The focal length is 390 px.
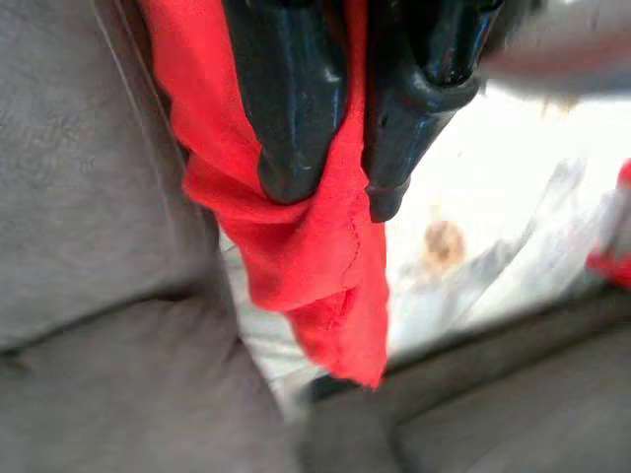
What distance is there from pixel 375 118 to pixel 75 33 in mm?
258

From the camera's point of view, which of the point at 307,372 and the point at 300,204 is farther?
the point at 307,372

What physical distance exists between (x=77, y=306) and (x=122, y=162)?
11.8 cm

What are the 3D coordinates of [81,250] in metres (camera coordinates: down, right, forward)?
(0.011, -0.169, 0.276)

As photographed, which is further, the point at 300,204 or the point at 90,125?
the point at 90,125

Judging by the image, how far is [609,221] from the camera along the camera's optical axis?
3.629ft

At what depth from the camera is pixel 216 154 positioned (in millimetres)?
107

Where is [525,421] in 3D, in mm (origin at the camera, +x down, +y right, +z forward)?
(412, 456, 857)

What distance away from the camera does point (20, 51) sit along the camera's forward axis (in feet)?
0.714

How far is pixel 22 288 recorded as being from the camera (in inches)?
10.63

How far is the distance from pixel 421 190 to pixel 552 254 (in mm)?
522

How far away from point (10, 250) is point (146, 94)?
144 mm

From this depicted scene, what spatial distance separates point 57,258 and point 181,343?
10.5cm

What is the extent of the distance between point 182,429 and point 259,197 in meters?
0.230

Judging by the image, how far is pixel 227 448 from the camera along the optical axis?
0.883 ft

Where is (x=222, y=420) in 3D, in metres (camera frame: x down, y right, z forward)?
(0.129, -0.067, 0.270)

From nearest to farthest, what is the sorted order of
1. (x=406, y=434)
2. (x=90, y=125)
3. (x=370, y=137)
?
(x=370, y=137)
(x=90, y=125)
(x=406, y=434)

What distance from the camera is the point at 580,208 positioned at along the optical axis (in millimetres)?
1046

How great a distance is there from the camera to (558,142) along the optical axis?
916mm

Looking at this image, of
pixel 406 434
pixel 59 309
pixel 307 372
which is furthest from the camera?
pixel 307 372

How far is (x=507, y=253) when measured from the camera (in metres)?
1.052

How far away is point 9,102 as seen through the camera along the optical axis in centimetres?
22.1

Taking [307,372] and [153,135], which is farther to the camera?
[307,372]
